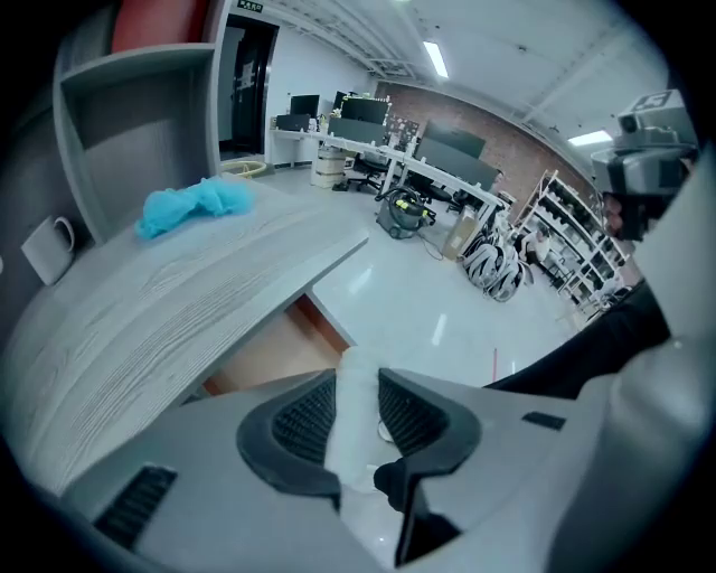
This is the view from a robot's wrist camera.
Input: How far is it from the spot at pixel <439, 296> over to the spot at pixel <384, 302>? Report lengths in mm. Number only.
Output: 510
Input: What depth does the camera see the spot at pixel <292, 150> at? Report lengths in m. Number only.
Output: 2.716
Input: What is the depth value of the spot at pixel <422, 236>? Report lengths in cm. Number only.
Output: 192.4
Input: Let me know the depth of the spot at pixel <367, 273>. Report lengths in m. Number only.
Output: 1.290
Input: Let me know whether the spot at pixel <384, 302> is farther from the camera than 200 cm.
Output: no
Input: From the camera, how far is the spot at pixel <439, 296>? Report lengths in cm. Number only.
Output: 129.1
